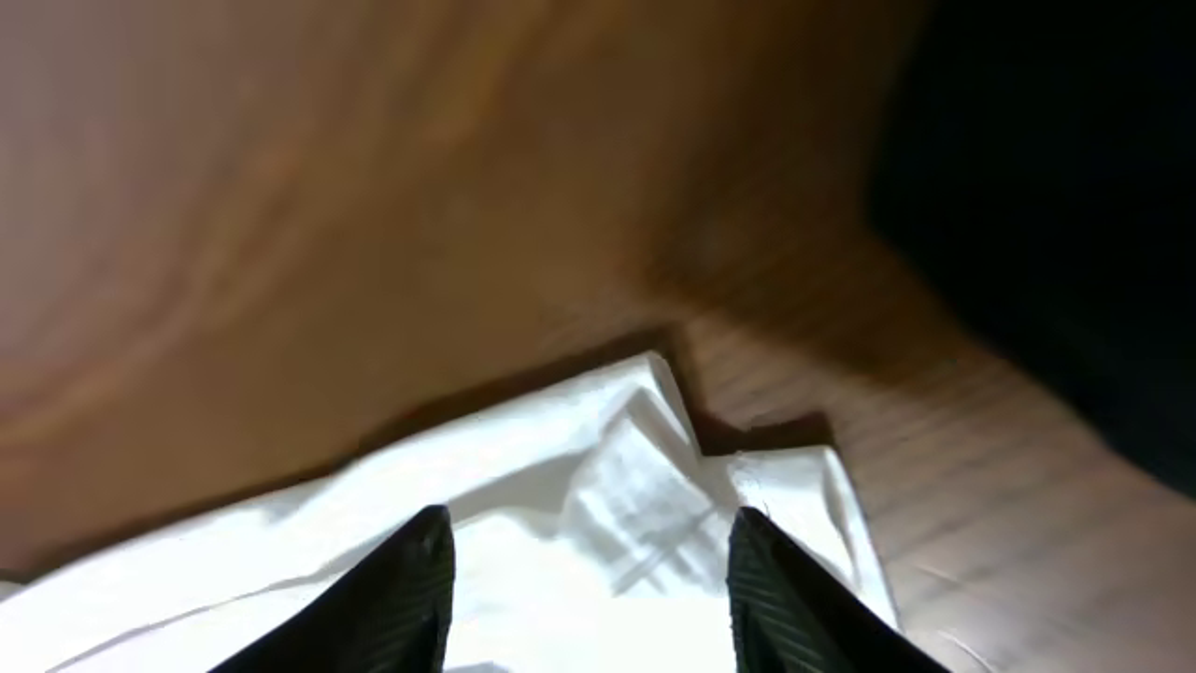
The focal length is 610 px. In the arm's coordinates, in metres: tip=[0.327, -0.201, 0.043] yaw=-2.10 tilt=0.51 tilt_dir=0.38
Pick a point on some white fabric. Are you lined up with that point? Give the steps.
White fabric: at (580, 488)
Going straight down, the gripper lands at: (681, 458)
Error right in the picture ≈ -0.026 m
Error up in the picture ≈ -0.012 m
Picture right, in the arm's axes = (cos(yaw), sin(yaw)) = (cos(-2.10), sin(-2.10)) = (-0.505, -0.863)
Picture up, in the arm's axes = (-sin(yaw), cos(yaw)) = (0.863, -0.505)
Move = error right · picture right + error up · picture up = -0.026 · (-0.505, -0.863) + (-0.012) · (0.863, -0.505) = (0.003, 0.028) m
Target = tip + move = (0.327, -0.201) + (0.003, 0.028) = (0.330, -0.173) m
Length of the move = √(0.003² + 0.028²) = 0.028 m
Lined up (within 0.02 m)? 0.028 ≥ 0.02, so no
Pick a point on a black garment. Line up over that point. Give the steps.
Black garment: at (1032, 204)
Going straight down, the gripper lands at: (681, 458)
Error right in the picture ≈ 0.064 m
Error up in the picture ≈ 0.056 m
Picture right, in the arm's axes = (cos(yaw), sin(yaw)) = (cos(-2.10), sin(-2.10)) = (-0.505, -0.863)
Picture up, in the arm's axes = (-sin(yaw), cos(yaw)) = (0.863, -0.505)
Move = error right · picture right + error up · picture up = 0.064 · (-0.505, -0.863) + 0.056 · (0.863, -0.505) = (0.016, -0.084) m
Target = tip + move = (0.327, -0.201) + (0.016, -0.084) = (0.343, -0.285) m
Length of the move = √(0.016² + (-0.084)²) = 0.086 m
Lined up already (within 0.02 m)? 0.086 ≥ 0.02, so no
